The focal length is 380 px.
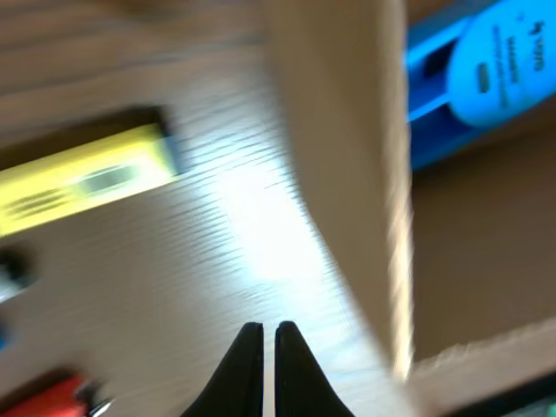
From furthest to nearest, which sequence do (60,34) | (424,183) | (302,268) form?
(302,268), (424,183), (60,34)

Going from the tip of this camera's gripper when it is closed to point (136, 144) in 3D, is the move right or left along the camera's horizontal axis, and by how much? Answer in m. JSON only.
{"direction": "left", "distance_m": 0.052}

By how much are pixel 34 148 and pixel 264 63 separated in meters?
0.100

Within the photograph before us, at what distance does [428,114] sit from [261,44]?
7.5 centimetres

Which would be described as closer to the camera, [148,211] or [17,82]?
[17,82]

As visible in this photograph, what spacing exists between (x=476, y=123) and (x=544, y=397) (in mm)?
357

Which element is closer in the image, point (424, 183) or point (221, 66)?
point (221, 66)

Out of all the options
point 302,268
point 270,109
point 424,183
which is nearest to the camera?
point 270,109

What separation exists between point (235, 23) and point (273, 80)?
0.027 meters

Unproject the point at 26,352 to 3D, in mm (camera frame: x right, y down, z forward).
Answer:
(-141, 81, 204)

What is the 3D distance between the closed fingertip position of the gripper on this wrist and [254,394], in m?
0.030

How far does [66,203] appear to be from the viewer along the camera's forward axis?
0.489 ft

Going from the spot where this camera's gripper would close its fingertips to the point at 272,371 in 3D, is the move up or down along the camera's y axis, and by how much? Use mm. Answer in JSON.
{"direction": "down", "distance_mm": 82}

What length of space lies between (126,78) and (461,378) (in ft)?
1.202

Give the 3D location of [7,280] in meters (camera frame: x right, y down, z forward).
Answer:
(-0.123, 0.033, 0.166)

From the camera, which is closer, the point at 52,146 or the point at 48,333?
the point at 52,146

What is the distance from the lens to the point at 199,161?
0.560ft

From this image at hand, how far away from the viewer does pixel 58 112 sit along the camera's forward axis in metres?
0.145

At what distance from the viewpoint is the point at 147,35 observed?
13.9 centimetres

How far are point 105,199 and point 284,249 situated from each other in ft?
0.321

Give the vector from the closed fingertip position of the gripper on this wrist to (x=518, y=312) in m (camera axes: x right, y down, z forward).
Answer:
(0.082, 0.000, 0.028)

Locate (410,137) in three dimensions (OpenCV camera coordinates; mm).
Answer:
(57, -31, 164)

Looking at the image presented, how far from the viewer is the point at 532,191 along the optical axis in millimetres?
168

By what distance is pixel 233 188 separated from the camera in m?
0.182

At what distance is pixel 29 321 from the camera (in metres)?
0.193

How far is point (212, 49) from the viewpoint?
0.147 metres

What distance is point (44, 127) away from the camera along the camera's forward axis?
5.76 inches
